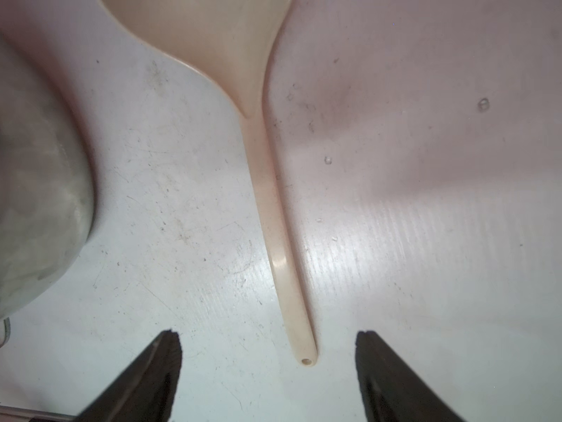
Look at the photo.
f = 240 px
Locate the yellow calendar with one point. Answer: yellow calendar not found
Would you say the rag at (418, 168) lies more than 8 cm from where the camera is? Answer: not in this picture
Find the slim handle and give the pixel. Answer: (275, 238)
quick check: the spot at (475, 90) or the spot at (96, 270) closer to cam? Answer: spot at (475, 90)
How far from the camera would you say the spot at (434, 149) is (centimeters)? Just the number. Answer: 13.6
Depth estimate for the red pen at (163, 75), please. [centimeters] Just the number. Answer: not in the image
